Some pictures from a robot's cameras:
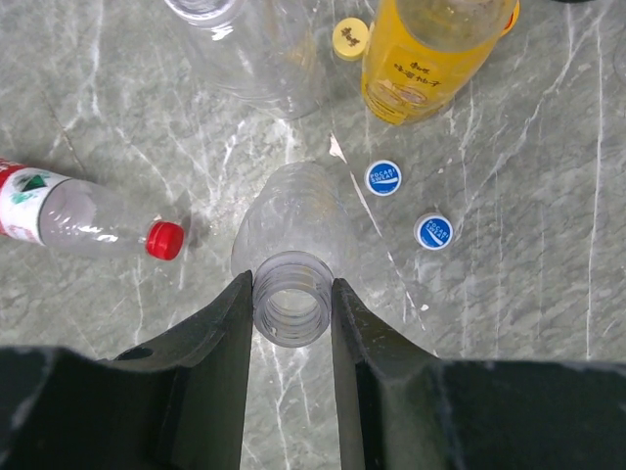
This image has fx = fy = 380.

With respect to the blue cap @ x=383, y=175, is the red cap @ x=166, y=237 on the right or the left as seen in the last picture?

left

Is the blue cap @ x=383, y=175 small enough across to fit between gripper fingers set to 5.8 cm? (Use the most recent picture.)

Yes.

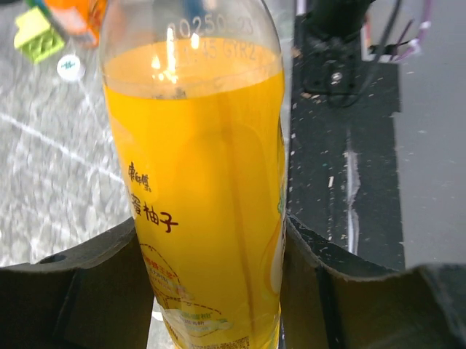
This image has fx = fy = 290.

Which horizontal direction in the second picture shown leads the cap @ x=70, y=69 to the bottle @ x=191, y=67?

right

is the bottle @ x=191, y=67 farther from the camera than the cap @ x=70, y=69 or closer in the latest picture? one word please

closer

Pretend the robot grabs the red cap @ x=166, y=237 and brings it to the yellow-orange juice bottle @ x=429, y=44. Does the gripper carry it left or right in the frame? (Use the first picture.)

right

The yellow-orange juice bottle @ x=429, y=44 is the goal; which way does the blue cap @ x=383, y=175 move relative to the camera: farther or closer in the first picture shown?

closer

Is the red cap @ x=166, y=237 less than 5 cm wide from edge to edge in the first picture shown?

Yes.

